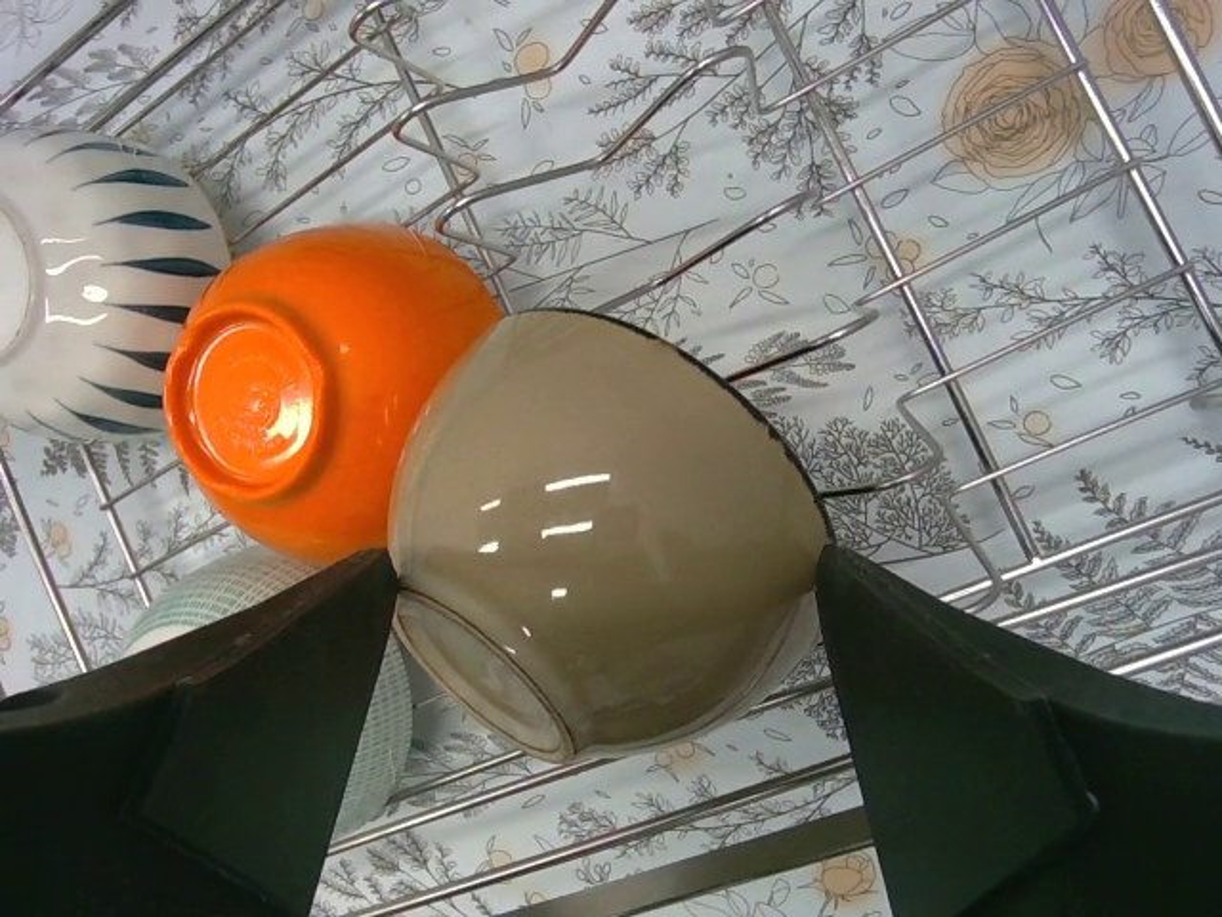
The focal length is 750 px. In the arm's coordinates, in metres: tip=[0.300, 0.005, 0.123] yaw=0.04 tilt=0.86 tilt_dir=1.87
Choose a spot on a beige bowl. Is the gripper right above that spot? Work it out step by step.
Beige bowl: pixel (608, 533)
Spot straight below the gripper: (604, 563)
Offset right in the image ≈ 0.005 m
Offset up in the image ≈ 0.008 m
Image right, in the arm's axes = (cos(yaw), sin(yaw)) = (cos(0.04), sin(0.04)) = (0.999, 0.040)
Image up, in the arm's axes = (-sin(yaw), cos(yaw)) = (-0.040, 0.999)
Move = offset right × image right + offset up × image up = 0.005 × (0.999, 0.040) + 0.008 × (-0.040, 0.999) = (0.005, 0.008) m
Target = tip + move = (0.300, 0.005) + (0.005, 0.008) = (0.305, 0.013) m
Distance to move = √(0.005² + 0.008²) = 0.009 m
Lined up (within 0.02 m)? 0.009 < 0.02, so yes
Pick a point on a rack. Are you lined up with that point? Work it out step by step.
Rack: pixel (986, 583)
Spot straight below the gripper: (604, 563)
Offset right in the image ≈ 0.090 m
Offset up in the image ≈ -0.022 m
Image right, in the arm's axes = (cos(yaw), sin(yaw)) = (cos(0.04), sin(0.04)) = (0.999, 0.040)
Image up, in the arm's axes = (-sin(yaw), cos(yaw)) = (-0.040, 0.999)
Move = offset right × image right + offset up × image up = 0.090 × (0.999, 0.040) + (-0.022) × (-0.040, 0.999) = (0.091, -0.018) m
Target = tip + move = (0.300, 0.005) + (0.091, -0.018) = (0.391, -0.013) m
Distance to move = √(0.091² + (-0.018)²) = 0.093 m
Lined up (within 0.02 m)? 0.093 ≥ 0.02, so no
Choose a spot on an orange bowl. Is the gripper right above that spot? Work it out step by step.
Orange bowl: pixel (308, 362)
Spot straight below the gripper: (604, 563)
Offset right in the image ≈ -0.089 m
Offset up in the image ≈ 0.044 m
Image right, in the arm's axes = (cos(yaw), sin(yaw)) = (cos(0.04), sin(0.04)) = (0.999, 0.040)
Image up, in the arm's axes = (-sin(yaw), cos(yaw)) = (-0.040, 0.999)
Move = offset right × image right + offset up × image up = -0.089 × (0.999, 0.040) + 0.044 × (-0.040, 0.999) = (-0.091, 0.040) m
Target = tip + move = (0.300, 0.005) + (-0.091, 0.040) = (0.209, 0.045) m
Distance to move = √((-0.091)² + 0.040²) = 0.099 m
Lined up (within 0.02 m)? 0.099 ≥ 0.02, so no
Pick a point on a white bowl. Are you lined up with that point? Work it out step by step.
White bowl: pixel (111, 239)
Spot straight below the gripper: (604, 563)
Offset right in the image ≈ -0.173 m
Offset up in the image ≈ 0.085 m
Image right, in the arm's axes = (cos(yaw), sin(yaw)) = (cos(0.04), sin(0.04)) = (0.999, 0.040)
Image up, in the arm's axes = (-sin(yaw), cos(yaw)) = (-0.040, 0.999)
Move = offset right × image right + offset up × image up = -0.173 × (0.999, 0.040) + 0.085 × (-0.040, 0.999) = (-0.176, 0.078) m
Target = tip + move = (0.300, 0.005) + (-0.176, 0.078) = (0.124, 0.083) m
Distance to move = √((-0.176)² + 0.078²) = 0.193 m
Lined up (within 0.02 m)? 0.193 ≥ 0.02, so no
